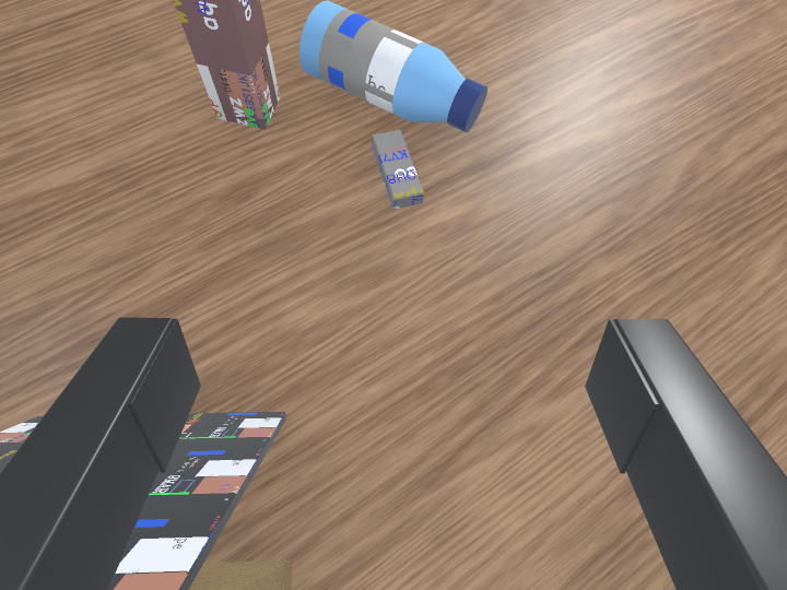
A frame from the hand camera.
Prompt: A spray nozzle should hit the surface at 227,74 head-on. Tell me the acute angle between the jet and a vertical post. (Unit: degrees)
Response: 90

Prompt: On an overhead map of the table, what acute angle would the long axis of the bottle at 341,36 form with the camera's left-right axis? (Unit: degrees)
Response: 30

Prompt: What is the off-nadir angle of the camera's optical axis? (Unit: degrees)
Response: 25

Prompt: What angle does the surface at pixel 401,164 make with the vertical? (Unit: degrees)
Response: 90

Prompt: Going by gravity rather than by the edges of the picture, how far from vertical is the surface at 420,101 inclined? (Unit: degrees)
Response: 18

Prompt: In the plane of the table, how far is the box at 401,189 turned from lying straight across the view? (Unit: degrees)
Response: 74

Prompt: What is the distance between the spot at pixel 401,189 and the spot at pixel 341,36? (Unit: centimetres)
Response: 10

